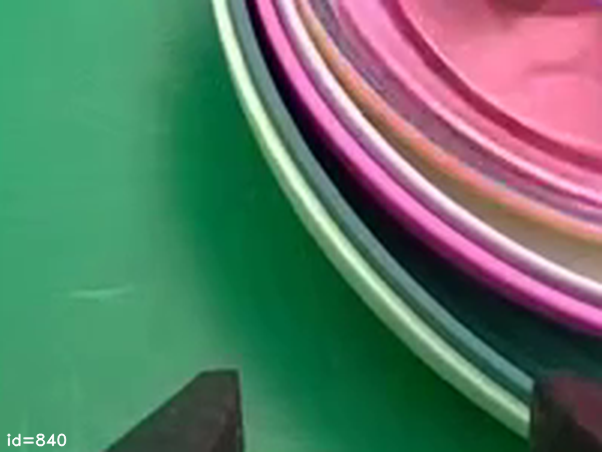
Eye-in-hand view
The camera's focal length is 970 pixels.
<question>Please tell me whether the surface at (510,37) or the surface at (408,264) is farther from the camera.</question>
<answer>surface at (510,37)</answer>
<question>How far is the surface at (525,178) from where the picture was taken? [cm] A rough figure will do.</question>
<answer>19</answer>
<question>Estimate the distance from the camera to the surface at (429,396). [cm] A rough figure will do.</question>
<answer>20</answer>
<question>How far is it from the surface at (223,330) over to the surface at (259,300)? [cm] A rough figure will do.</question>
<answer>1</answer>
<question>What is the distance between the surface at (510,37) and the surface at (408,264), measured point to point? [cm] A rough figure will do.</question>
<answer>7</answer>
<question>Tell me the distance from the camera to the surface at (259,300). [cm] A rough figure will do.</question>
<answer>20</answer>
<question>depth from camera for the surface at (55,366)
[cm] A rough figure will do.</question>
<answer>18</answer>
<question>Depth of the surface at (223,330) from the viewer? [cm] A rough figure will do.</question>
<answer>20</answer>
